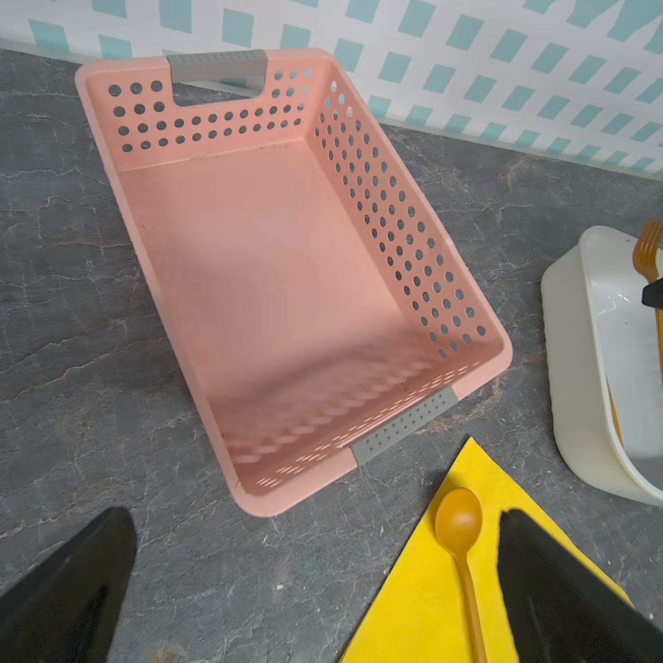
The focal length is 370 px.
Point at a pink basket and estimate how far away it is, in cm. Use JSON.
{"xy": [329, 319], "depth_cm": 32.1}
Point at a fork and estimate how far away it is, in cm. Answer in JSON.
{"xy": [646, 250], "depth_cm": 31.5}
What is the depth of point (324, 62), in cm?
32.8
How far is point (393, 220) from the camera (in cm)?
32.2
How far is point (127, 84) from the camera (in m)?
0.267
